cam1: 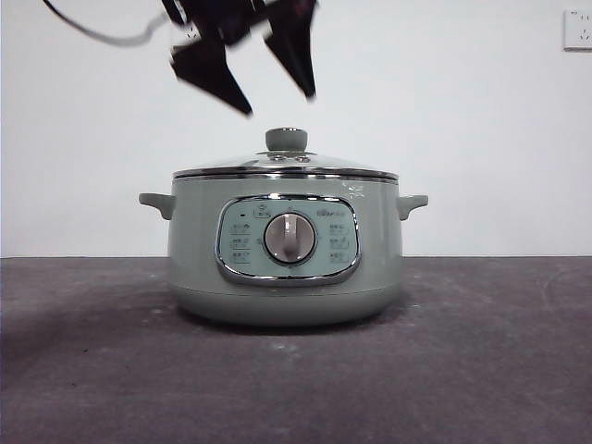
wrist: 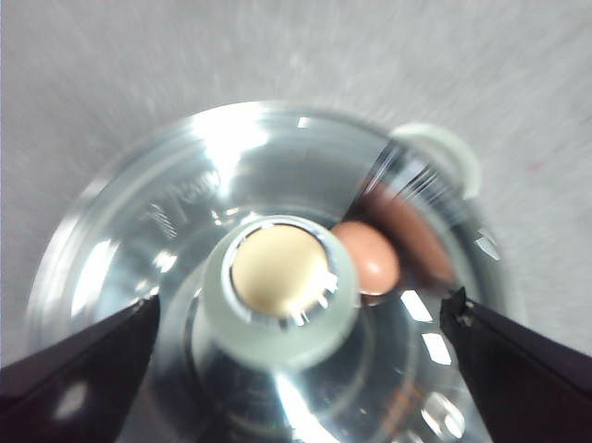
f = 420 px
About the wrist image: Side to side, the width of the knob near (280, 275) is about 4 centimetres.
